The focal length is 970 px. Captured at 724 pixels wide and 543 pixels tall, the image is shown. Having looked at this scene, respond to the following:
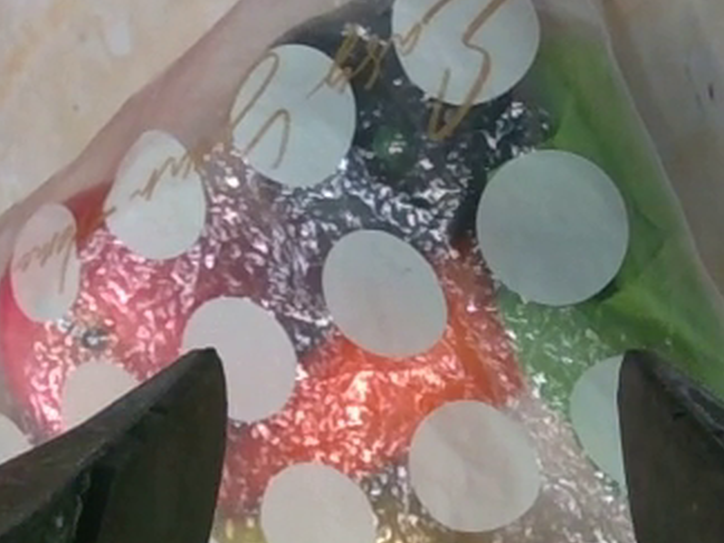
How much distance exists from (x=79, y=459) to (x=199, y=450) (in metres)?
0.034

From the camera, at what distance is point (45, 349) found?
9.76 inches

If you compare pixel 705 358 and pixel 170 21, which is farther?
pixel 170 21

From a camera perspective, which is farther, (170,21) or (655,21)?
(170,21)

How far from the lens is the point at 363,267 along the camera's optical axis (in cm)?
20.3

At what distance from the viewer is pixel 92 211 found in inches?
9.22

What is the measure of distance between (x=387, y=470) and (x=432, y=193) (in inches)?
2.52

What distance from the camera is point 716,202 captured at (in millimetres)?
218

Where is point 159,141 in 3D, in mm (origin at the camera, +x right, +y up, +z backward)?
(-45, 29, -220)

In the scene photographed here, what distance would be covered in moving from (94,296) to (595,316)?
12.1 cm

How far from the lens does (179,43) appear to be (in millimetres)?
319

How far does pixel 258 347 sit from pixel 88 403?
0.172ft

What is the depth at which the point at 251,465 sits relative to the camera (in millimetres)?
228

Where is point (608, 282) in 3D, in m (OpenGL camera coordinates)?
(0.047, -0.002, -0.180)

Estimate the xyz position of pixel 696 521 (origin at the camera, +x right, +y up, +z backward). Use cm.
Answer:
(3.7, -2.7, -10.4)

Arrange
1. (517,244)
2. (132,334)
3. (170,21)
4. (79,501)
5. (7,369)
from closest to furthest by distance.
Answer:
(79,501)
(517,244)
(132,334)
(7,369)
(170,21)

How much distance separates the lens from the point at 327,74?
0.196 metres

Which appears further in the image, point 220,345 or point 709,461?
point 220,345

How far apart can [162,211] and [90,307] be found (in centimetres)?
3.4

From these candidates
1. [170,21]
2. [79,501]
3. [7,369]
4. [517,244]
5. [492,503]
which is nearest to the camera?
[79,501]

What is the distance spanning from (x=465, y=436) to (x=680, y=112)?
0.090 meters

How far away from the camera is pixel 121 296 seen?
0.233m

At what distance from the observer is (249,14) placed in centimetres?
20.7
